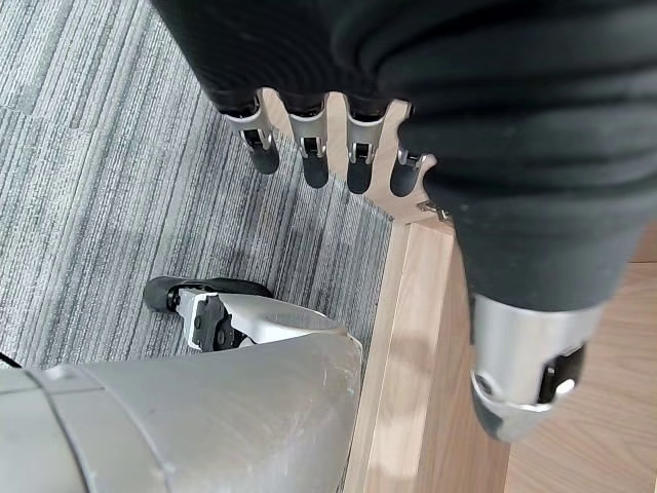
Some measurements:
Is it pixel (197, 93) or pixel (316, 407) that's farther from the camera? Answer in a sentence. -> Of pixel (197, 93) and pixel (316, 407), the more remote from the camera is pixel (197, 93).
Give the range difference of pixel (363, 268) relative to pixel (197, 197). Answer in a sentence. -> Taking pixel (197, 197) as the reference, pixel (363, 268) is farther away by 12 centimetres.
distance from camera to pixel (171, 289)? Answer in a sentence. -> From where the picture was taken, pixel (171, 289) is about 48 centimetres away.
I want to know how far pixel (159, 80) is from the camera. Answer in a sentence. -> The range from the camera to pixel (159, 80) is 52 centimetres.
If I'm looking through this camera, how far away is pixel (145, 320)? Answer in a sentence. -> The distance between the lens and pixel (145, 320) is 51 centimetres.
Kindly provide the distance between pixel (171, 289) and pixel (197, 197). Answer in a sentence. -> A string stretched from pixel (171, 289) to pixel (197, 197) would measure 16 centimetres.
